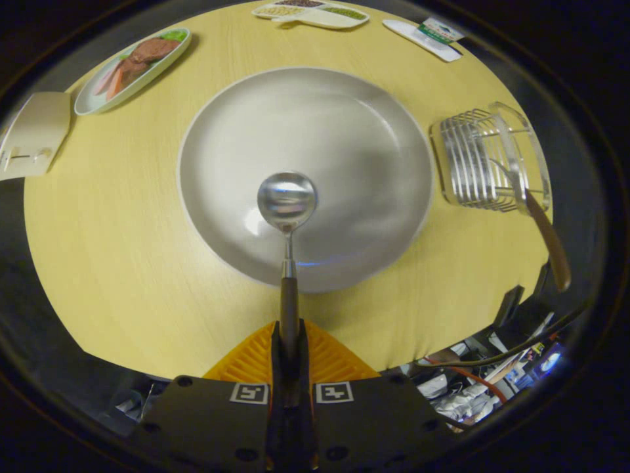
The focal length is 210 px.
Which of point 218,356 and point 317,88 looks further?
point 218,356

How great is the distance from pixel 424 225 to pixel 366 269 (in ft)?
0.282

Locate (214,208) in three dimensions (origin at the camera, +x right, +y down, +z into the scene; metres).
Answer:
(-0.083, -0.028, 0.164)

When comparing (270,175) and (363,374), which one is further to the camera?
(270,175)

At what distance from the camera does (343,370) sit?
0.262 feet

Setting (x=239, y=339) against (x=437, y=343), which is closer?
(x=239, y=339)

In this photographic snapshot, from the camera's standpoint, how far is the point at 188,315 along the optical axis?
0.190 metres

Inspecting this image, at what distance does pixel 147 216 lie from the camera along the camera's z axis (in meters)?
0.167

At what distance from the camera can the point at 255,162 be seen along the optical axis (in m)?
0.166

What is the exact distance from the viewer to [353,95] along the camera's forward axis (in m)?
0.154

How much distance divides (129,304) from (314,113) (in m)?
0.319

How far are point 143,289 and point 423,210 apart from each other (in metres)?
0.304

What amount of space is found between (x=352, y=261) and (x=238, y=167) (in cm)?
13.4

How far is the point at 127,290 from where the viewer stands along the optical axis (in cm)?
17.6

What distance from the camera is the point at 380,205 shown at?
187 mm

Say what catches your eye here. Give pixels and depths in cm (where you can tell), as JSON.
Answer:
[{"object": "pale wood tabletop", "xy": [117, 263], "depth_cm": 16.9}, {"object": "wire cutlery holder", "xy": [475, 164]}, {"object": "pale card", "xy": [32, 135]}, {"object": "small flat packet", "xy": [426, 36]}, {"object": "plate", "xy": [354, 118], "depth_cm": 16.7}, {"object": "spoon", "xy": [288, 223], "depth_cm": 16.8}]

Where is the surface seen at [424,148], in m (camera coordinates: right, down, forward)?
(0.099, -0.090, 0.160)

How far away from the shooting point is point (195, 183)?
0.493 feet
